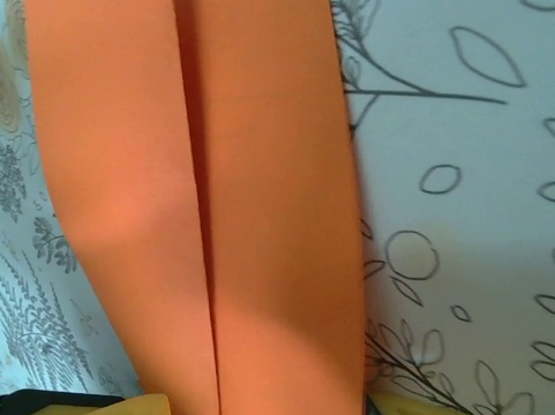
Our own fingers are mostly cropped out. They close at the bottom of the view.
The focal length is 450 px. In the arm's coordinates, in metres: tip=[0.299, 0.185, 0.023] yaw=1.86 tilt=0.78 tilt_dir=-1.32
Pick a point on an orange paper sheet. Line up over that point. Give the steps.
Orange paper sheet: pixel (277, 310)
Going straight down, the gripper lands at: (297, 386)
Error right in the picture ≈ -0.006 m
Error up in the picture ≈ 0.018 m
Picture right, in the arm's axes = (cos(yaw), sin(yaw)) = (cos(1.86), sin(1.86)) = (-0.285, 0.958)
Picture up, in the arm's axes = (-sin(yaw), cos(yaw)) = (-0.958, -0.285)
Move = error right · picture right + error up · picture up = -0.006 · (-0.285, 0.958) + 0.018 · (-0.958, -0.285) = (-0.016, -0.011) m
New position = tip + move = (0.299, 0.185) + (-0.016, -0.011) = (0.283, 0.174) m
Length of the move = √((-0.016)² + (-0.011)²) = 0.019 m
Lined up before the move (within 0.02 m)? 0.019 < 0.02, so yes
